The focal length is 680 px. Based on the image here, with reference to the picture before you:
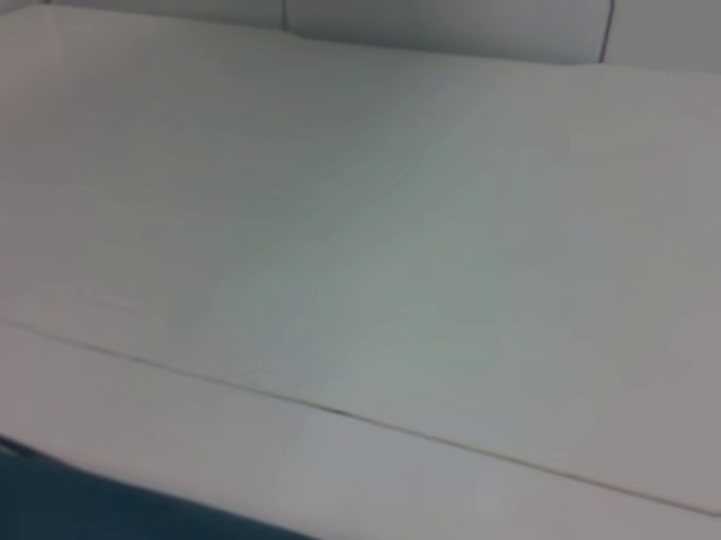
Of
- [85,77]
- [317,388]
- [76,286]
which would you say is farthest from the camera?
[85,77]

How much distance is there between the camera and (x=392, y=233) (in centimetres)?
49.3

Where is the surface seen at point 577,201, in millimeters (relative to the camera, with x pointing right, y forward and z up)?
(164, 533, 55)

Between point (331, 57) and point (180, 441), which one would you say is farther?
point (331, 57)

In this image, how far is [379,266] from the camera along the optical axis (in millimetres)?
458

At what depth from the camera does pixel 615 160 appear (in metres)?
0.59

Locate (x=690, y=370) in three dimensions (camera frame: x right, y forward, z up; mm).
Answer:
(176, 376, -53)

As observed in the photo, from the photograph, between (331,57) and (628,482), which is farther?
(331,57)

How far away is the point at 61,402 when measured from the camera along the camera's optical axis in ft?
1.16

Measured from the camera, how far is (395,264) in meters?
0.46

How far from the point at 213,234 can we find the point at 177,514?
0.24 meters

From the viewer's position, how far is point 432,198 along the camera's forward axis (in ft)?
1.76

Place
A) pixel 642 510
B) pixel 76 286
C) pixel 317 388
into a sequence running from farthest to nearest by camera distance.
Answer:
pixel 76 286
pixel 317 388
pixel 642 510

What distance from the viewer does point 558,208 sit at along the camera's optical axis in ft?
1.72

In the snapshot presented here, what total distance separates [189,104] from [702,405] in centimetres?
55.3

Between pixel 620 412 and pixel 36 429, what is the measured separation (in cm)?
29.1

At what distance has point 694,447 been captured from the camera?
33.2 cm

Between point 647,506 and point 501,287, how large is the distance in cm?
16.9

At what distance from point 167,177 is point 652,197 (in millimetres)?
390

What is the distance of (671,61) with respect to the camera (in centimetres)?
74.0

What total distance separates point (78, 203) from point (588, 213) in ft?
1.28

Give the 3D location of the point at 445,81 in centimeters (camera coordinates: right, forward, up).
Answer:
(8.8, 76.4, 21.4)

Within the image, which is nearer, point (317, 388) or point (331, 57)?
point (317, 388)
